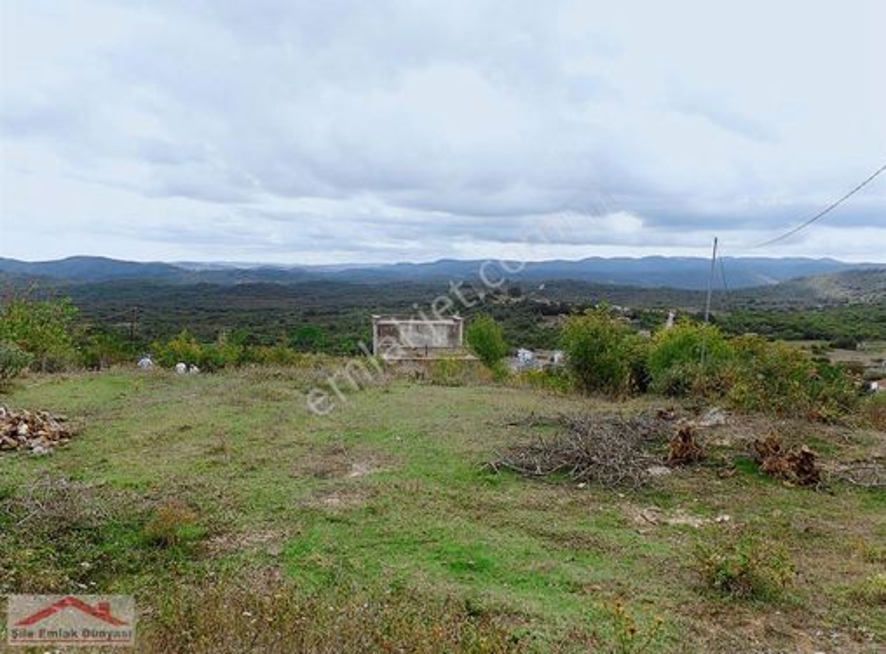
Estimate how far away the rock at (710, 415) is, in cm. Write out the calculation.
Edges: (695, 421), (726, 415)
Actual size ≈ 41.2 cm
Size in the image = √((726 - 695)² + (421 - 415)²) = 32 px
Focal length ≈ 680 px
Depth = focal length × actual size / size in the image = 680 × 41.2 / 32 = 875.5 cm
